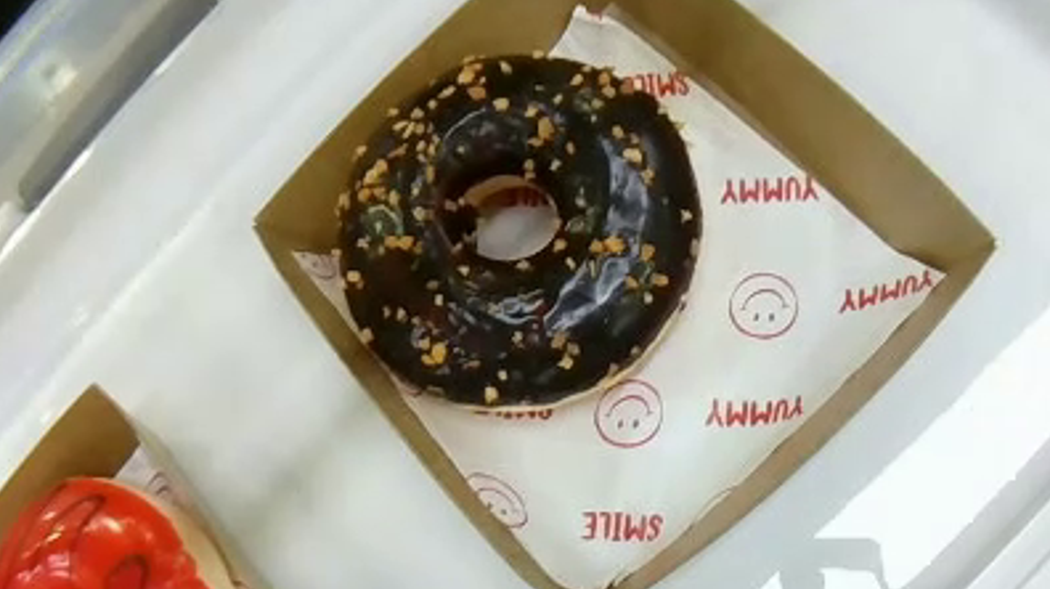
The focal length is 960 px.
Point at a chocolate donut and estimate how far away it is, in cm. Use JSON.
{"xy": [481, 330], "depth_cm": 22.4}
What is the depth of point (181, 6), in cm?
29.2
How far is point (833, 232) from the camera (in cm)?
23.8
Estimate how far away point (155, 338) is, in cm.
28.4
